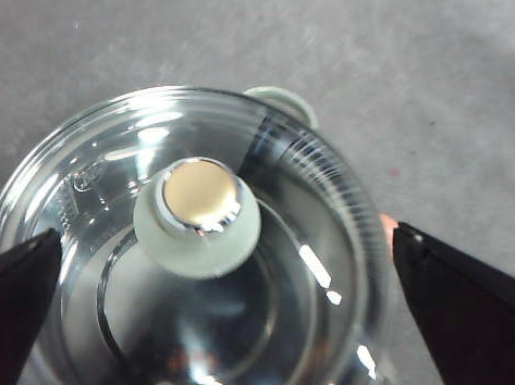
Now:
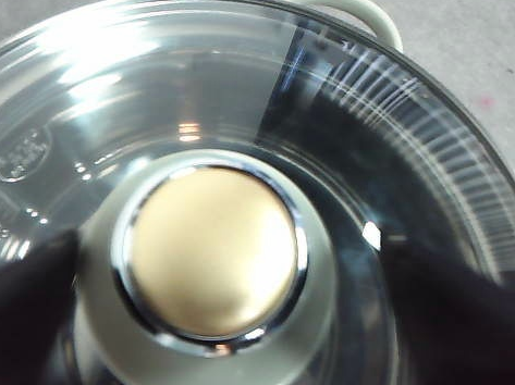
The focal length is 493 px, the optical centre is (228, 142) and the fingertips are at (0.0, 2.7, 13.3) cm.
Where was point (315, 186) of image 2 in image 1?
[271, 215]
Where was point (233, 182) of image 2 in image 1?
[214, 168]
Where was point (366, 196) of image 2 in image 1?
[300, 223]
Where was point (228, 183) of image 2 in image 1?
[210, 171]
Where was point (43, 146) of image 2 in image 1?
[99, 171]
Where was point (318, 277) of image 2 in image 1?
[247, 218]
